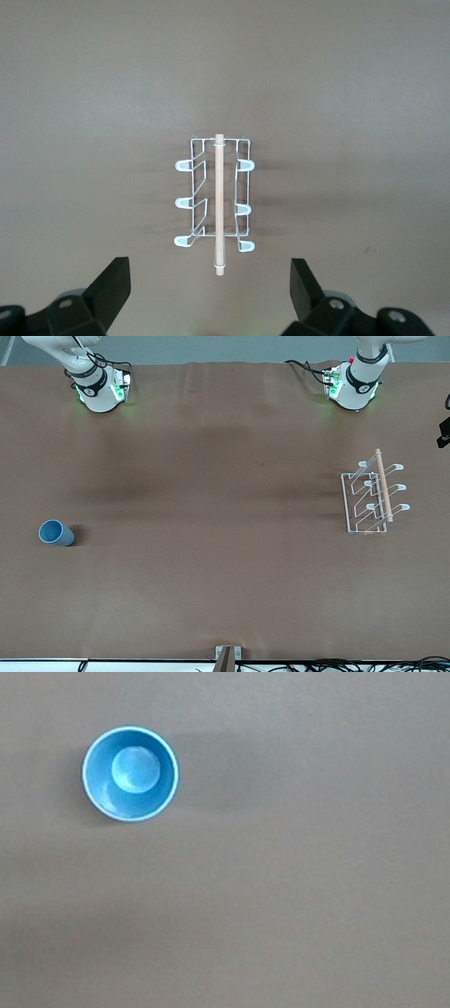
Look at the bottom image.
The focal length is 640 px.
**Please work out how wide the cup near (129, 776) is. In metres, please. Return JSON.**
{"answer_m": 0.087}

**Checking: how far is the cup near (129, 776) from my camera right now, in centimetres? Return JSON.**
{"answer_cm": 62.7}

